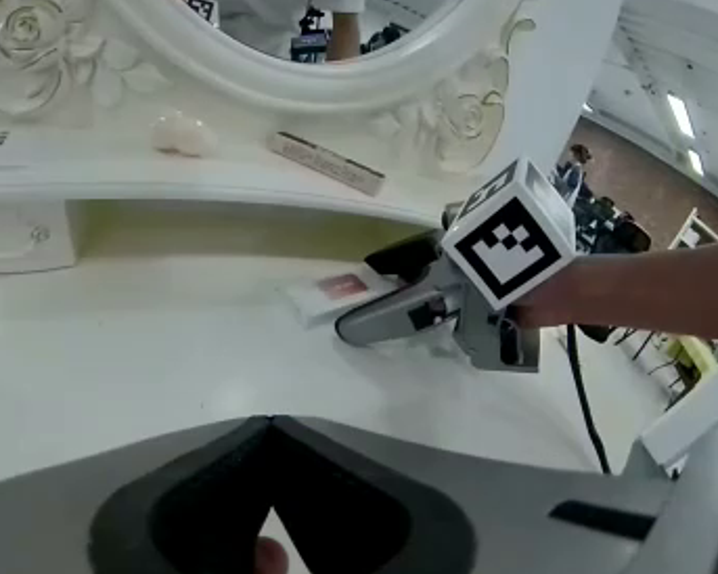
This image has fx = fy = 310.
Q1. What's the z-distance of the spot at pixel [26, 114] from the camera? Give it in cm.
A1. ~16.1 cm

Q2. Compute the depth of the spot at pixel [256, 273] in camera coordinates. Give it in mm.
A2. ~296 mm

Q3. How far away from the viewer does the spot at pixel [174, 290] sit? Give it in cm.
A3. ~23.5 cm

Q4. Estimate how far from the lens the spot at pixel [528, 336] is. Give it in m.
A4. ~0.278 m

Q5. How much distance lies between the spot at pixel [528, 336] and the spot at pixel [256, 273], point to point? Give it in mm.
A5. ~255 mm

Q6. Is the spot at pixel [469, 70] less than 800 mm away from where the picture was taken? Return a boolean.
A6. true

